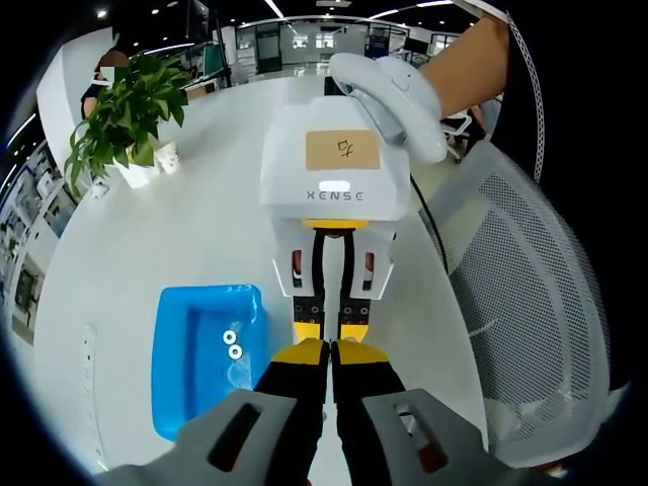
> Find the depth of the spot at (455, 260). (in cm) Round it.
28 centimeters.
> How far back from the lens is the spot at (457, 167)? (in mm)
262 millimeters.
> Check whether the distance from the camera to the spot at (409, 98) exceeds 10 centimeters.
No.
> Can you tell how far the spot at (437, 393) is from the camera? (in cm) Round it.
17 centimeters.
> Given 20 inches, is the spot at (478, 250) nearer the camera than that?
Yes.
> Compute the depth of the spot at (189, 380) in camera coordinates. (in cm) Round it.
16 centimeters.
